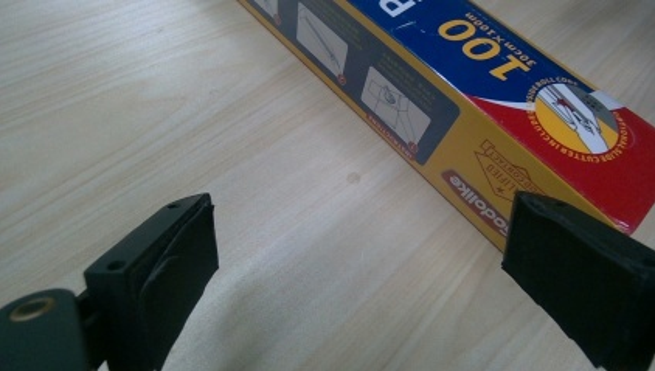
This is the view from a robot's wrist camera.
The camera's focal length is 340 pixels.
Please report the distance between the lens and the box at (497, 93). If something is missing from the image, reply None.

About 12.1 centimeters

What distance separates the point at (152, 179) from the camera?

About 14.6 centimeters

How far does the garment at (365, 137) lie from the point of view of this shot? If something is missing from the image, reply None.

None

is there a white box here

Nope

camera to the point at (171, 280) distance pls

About 7.1 centimeters

